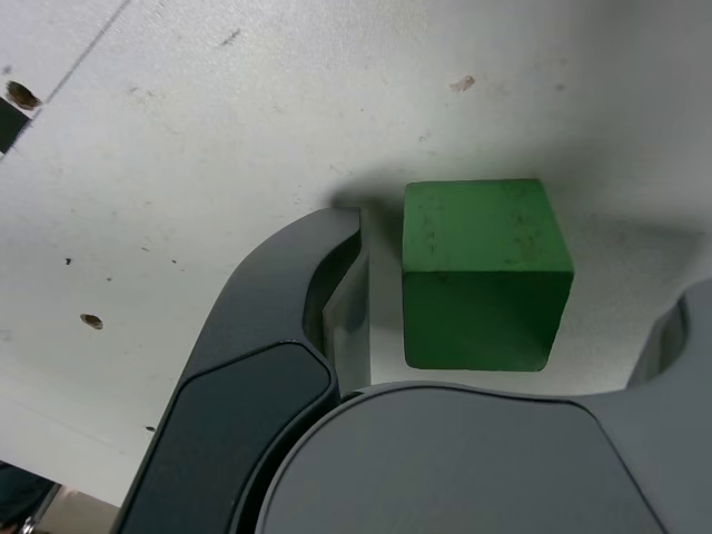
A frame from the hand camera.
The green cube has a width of 0.037 m.
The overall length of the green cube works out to 0.053 m.
